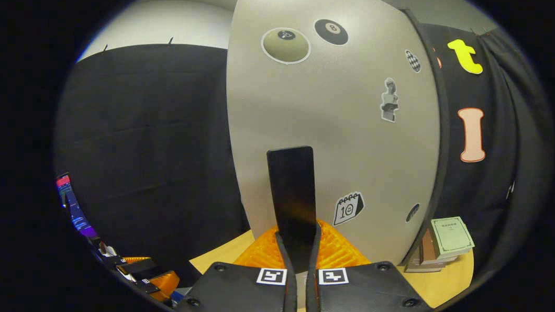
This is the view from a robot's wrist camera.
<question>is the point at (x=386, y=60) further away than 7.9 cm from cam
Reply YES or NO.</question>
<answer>YES</answer>
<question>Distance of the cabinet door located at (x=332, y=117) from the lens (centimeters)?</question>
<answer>14.3 cm</answer>
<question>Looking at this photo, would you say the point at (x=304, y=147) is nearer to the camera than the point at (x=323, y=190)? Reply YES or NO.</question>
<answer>YES</answer>
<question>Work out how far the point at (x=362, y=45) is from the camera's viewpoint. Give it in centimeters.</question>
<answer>13.7 cm</answer>
